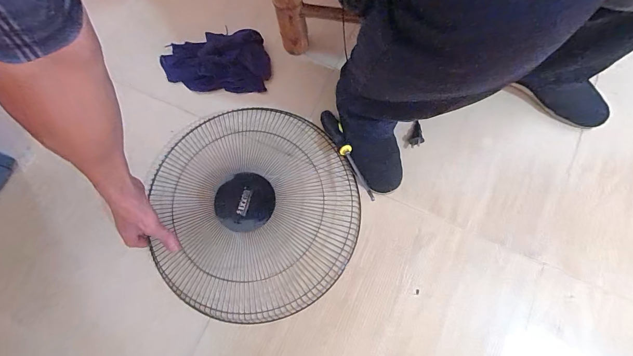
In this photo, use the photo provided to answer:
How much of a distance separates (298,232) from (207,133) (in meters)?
0.256

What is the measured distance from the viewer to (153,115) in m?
0.684

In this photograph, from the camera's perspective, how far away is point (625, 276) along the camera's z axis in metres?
0.565

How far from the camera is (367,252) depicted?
1.940 ft

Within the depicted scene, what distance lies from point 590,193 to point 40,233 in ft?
3.532

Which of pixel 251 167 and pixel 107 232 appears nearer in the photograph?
pixel 251 167

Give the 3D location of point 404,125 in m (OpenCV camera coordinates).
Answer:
(0.175, -0.104, 0.636)

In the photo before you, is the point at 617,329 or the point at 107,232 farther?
the point at 107,232

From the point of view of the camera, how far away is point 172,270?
0.550 metres

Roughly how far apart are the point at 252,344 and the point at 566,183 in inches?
25.80

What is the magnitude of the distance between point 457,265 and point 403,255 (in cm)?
10.0

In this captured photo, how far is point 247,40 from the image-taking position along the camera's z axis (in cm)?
66.6

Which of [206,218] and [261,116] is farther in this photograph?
[261,116]

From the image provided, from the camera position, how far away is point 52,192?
2.188 feet

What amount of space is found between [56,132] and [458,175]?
61.2 centimetres

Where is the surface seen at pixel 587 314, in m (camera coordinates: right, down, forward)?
(0.466, 0.235, 0.551)

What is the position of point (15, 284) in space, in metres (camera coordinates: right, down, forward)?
(-0.595, 0.211, 0.632)

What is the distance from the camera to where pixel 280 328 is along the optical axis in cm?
58.0

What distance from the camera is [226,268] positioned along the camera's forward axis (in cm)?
53.5

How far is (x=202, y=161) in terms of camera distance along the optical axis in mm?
584

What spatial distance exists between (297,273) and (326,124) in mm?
284
